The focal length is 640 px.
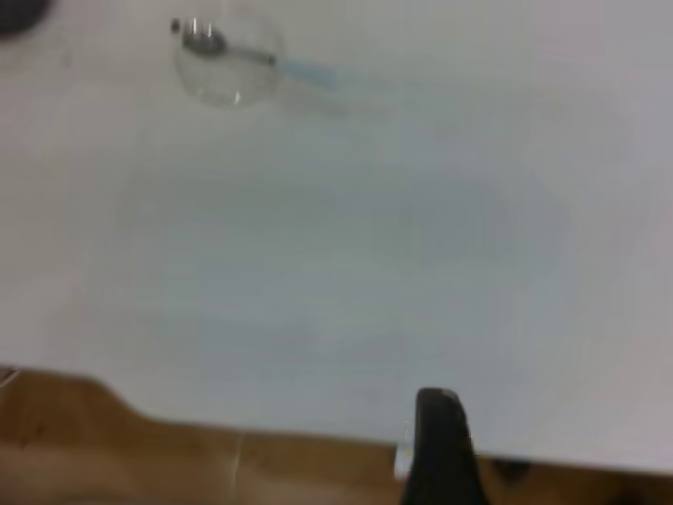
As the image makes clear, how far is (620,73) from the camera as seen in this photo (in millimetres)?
512

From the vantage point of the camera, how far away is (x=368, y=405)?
434 millimetres

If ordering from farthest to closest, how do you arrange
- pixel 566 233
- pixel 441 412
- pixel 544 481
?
pixel 544 481, pixel 566 233, pixel 441 412

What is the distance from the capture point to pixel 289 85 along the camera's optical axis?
507 millimetres

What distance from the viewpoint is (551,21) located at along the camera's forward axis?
0.525 meters

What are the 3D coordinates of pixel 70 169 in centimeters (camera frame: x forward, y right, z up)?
(48.3, -19.5, 6.6)

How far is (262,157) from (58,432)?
0.805 m

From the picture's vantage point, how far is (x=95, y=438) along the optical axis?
1.075 meters

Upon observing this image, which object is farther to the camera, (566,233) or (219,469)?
(219,469)

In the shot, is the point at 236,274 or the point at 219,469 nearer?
the point at 236,274

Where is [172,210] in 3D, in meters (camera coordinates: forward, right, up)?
(0.475, -0.117, 0.035)

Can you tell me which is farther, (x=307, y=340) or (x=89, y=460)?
(x=89, y=460)

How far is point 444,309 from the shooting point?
455mm

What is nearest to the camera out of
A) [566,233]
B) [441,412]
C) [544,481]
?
[441,412]

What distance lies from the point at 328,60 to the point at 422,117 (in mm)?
89

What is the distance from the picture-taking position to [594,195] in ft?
1.582

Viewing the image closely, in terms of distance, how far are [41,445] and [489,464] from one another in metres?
0.739

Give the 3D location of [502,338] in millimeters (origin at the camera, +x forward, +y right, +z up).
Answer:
(450, 120, -56)

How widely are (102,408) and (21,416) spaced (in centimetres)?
13.7

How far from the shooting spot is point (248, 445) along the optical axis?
41.84 inches

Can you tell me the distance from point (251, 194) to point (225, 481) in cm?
71.2

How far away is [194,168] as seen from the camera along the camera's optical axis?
1.591ft

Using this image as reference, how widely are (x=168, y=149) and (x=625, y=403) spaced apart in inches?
14.71
